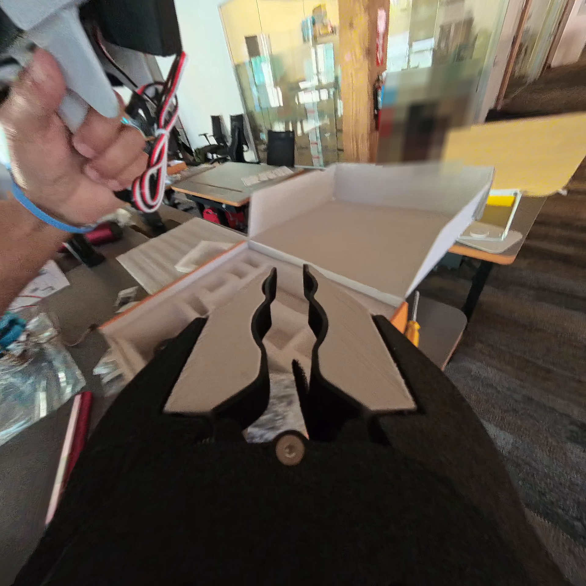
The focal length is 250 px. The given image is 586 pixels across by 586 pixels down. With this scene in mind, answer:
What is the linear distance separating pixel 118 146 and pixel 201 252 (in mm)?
448

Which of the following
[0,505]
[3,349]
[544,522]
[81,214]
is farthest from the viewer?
[544,522]

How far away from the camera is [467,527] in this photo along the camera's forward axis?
41 mm

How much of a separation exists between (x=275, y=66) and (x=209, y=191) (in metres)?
3.442

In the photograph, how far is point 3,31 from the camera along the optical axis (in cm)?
12.8

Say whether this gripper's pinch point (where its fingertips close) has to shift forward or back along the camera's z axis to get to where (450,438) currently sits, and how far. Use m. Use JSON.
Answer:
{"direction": "back", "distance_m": 0.095}

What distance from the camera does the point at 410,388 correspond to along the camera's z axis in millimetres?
68

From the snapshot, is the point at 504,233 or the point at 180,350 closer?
the point at 180,350

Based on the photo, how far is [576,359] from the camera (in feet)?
4.331

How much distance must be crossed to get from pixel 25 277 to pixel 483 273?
5.123 feet

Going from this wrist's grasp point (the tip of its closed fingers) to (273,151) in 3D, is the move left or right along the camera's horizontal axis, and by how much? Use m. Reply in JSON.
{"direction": "left", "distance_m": 0.210}

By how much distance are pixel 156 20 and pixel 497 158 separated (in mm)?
975

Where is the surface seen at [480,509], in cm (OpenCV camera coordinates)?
(3.5, 4.1, 4.6)

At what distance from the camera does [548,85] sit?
14.602 ft

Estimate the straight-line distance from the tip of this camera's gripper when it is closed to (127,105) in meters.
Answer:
0.176

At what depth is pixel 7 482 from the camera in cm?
30.7

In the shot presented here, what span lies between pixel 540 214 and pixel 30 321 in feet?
11.699

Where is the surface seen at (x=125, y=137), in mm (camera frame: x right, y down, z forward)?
(-137, -128, 202)

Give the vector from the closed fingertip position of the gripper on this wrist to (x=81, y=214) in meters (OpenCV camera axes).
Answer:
(-0.204, -0.061, 0.086)

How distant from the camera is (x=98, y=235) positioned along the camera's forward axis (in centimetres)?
80.2

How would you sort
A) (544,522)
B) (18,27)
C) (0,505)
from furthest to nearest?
1. (544,522)
2. (0,505)
3. (18,27)

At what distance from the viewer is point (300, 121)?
4354 mm

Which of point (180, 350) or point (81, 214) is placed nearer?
point (180, 350)

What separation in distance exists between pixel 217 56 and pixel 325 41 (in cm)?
248.2

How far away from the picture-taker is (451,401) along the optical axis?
65mm

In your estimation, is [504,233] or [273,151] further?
[273,151]

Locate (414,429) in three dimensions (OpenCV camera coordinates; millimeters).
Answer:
(29, 33, 59)
